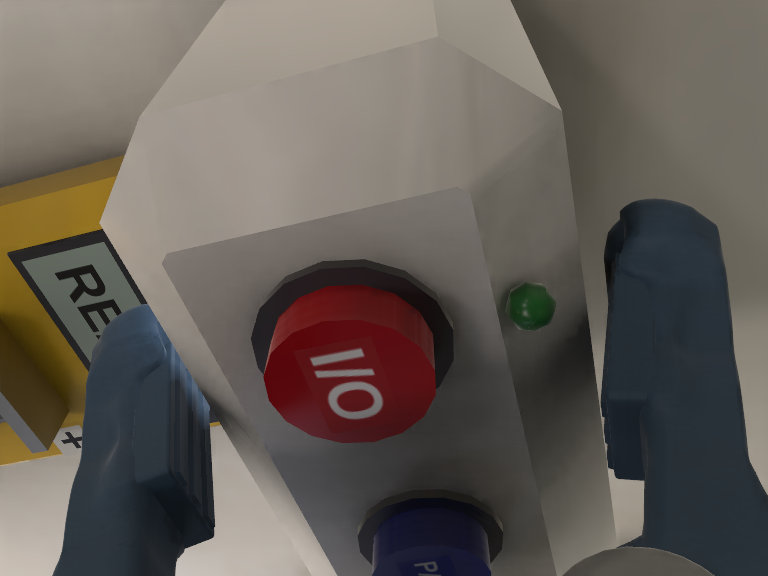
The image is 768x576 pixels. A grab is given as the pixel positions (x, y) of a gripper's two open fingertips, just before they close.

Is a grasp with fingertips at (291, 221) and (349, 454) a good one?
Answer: Yes

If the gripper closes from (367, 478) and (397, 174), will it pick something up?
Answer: Yes

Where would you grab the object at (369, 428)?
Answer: [[327, 230], [374, 444]]

